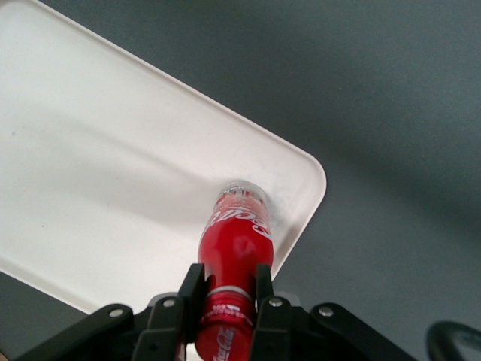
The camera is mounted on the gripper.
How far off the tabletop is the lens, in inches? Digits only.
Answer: 11.8
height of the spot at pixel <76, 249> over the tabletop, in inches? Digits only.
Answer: 0.0
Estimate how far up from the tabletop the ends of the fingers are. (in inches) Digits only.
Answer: 6.1
